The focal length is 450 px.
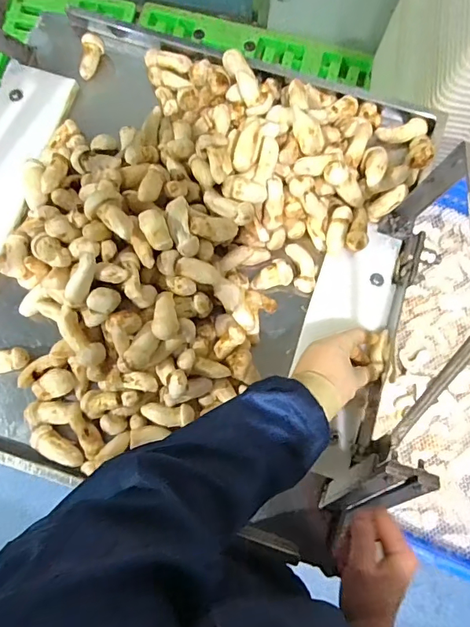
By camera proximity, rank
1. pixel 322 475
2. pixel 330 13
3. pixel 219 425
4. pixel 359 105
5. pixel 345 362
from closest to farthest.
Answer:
pixel 219 425 < pixel 345 362 < pixel 322 475 < pixel 359 105 < pixel 330 13

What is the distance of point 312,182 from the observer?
534 mm

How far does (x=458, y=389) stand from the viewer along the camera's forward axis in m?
0.765

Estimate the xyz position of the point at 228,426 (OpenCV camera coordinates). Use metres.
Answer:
(-0.005, 0.091, 0.368)

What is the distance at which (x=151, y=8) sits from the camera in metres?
1.444

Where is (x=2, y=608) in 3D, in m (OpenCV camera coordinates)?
(-0.098, 0.124, 0.190)

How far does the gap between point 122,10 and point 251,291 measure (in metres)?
1.314

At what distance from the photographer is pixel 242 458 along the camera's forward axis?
0.355m

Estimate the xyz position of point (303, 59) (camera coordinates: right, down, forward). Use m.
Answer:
(0.220, -0.811, 1.451)

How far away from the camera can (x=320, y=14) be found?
1.393 m

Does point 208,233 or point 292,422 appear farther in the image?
point 208,233

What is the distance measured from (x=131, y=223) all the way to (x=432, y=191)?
332mm

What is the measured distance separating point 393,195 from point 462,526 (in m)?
0.541

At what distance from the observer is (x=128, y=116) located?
25.66 inches

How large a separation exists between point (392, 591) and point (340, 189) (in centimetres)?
41.1

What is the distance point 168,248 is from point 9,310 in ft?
0.764

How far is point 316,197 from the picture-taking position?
21.39 inches

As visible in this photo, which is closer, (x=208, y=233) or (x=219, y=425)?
(x=219, y=425)

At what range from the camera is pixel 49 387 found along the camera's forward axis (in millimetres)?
534

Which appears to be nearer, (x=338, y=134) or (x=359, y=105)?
(x=338, y=134)

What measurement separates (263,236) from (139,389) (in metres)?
0.236

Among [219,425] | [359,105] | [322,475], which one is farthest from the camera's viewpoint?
[359,105]

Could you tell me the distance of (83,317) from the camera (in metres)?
0.521
